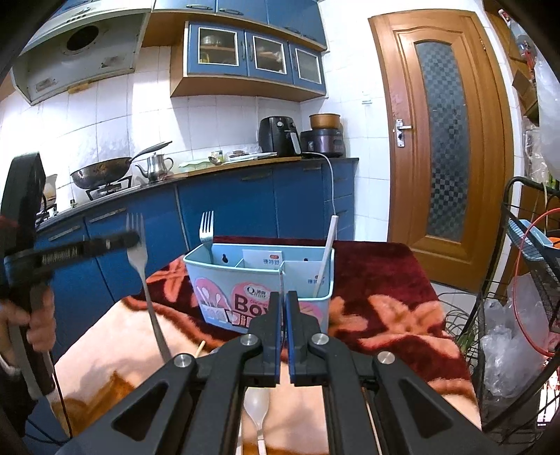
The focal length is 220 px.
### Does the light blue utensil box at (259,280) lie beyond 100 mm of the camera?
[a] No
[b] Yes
b

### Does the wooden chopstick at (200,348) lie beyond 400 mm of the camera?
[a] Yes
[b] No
b

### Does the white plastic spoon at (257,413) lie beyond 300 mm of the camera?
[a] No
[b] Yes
a

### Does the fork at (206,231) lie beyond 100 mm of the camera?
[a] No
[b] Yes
b

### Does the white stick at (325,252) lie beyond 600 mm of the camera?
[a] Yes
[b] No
b

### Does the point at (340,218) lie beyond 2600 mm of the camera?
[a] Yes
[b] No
b

